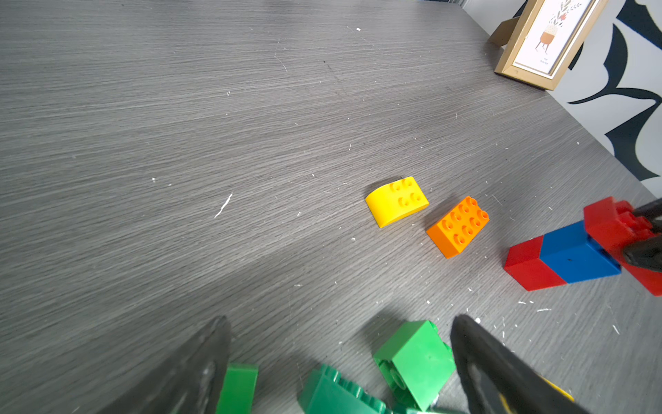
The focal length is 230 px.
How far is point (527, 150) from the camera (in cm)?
37.4
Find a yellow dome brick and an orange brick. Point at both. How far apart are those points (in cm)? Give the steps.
Yellow dome brick: at (395, 201), depth ≈ 22.0 cm
Orange brick: at (458, 226), depth ≈ 22.5 cm
Difference in the image plane ≈ 6.6 cm
Depth difference = 22.5 - 22.0 = 0.5 cm
Total distance = √(difference in the image plane² + depth difference²) = √(6.6² + 0.5²) = 6.6 cm
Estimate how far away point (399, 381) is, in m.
0.15
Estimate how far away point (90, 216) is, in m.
0.16
